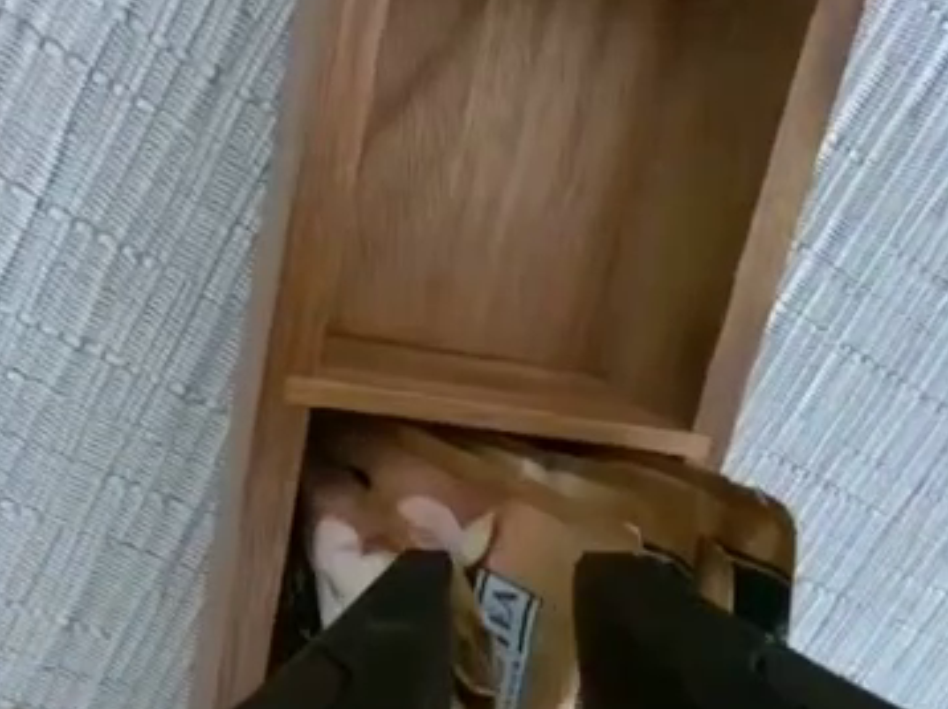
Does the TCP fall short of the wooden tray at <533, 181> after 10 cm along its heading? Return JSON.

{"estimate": false}

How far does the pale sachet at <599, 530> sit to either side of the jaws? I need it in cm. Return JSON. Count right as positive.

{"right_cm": 1.2}

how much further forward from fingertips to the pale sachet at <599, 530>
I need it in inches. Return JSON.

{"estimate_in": 0.3}

